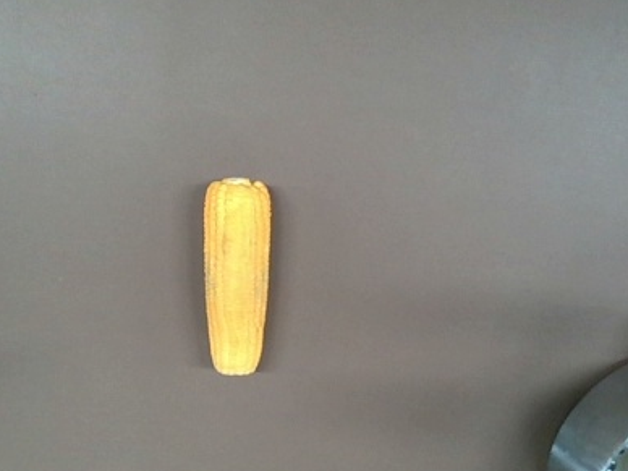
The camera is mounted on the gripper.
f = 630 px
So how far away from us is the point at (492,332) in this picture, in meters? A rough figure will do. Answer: 0.54 m.
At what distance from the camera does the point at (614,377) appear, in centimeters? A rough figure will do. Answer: 54 cm.
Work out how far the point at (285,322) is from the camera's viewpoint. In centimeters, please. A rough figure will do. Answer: 52 cm.
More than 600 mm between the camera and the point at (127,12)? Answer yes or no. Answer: No.
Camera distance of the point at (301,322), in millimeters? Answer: 523 mm.
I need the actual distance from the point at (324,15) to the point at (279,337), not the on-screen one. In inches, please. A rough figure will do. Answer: 10 in.
